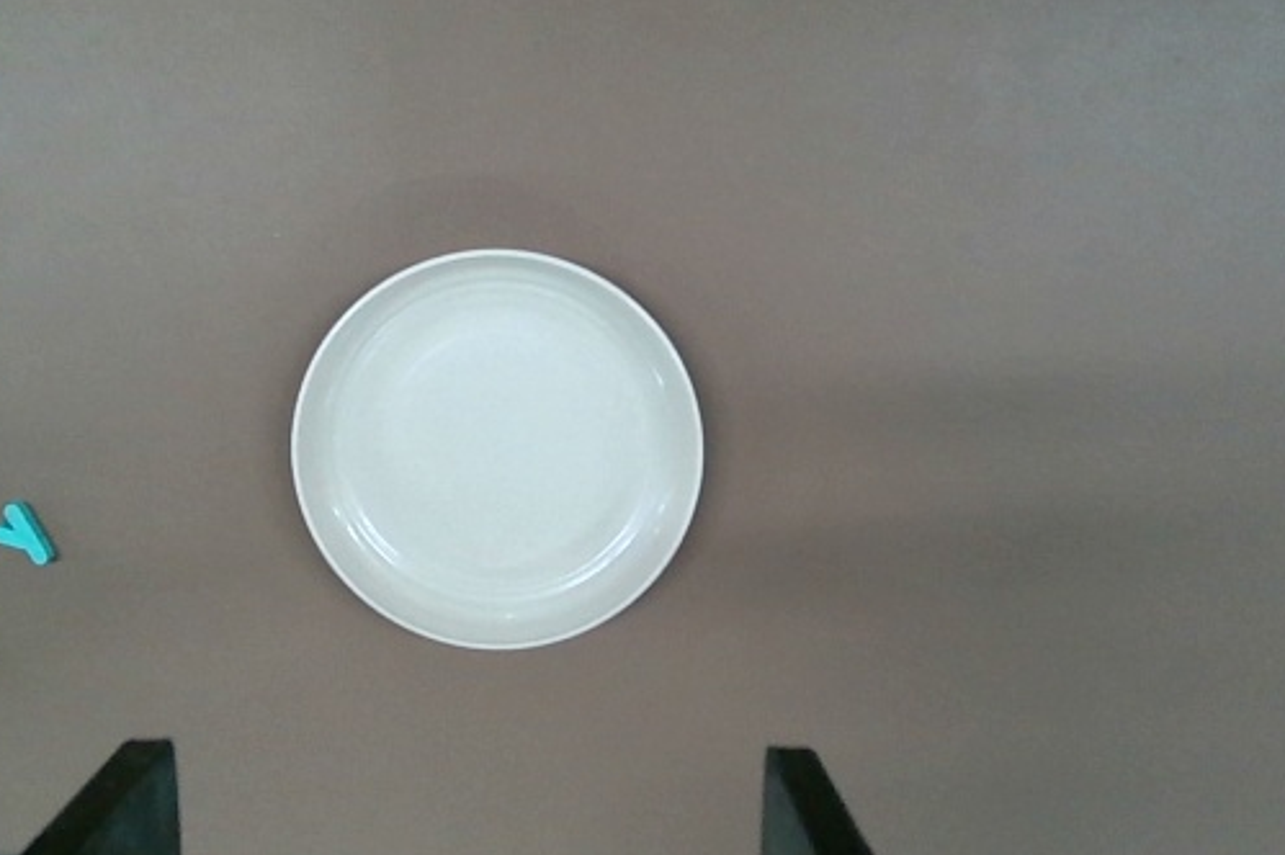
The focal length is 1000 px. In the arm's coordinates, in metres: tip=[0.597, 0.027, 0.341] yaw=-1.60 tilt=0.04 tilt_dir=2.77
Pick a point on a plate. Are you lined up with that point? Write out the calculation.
Plate: at (500, 433)
Spot straight below the gripper: (526, 420)
Offset right in the image ~ -0.013 m
Offset up in the image ~ -0.007 m
Image right, in the arm's axes = (cos(yaw), sin(yaw)) = (cos(-1.60), sin(-1.60)) = (-0.029, -1.000)
Image up, in the arm's axes = (-sin(yaw), cos(yaw)) = (1.000, -0.029)
Move = offset right * image right + offset up * image up = -0.013 * (-0.029, -1.000) + (-0.007) * (1.000, -0.029) = (-0.007, 0.013) m
Target = tip + move = (0.597, 0.027) + (-0.007, 0.013) = (0.590, 0.040) m
Distance to move = sqrt((-0.007)**2 + 0.013**2) = 0.015 m
Lined up (within 0.02 m)? 0.015 < 0.02, so yes
